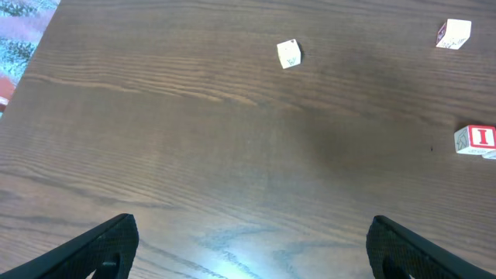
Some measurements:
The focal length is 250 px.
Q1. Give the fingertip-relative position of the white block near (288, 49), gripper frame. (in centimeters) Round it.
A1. Right by 6 centimeters, then up by 3 centimeters, then forward by 35 centimeters.

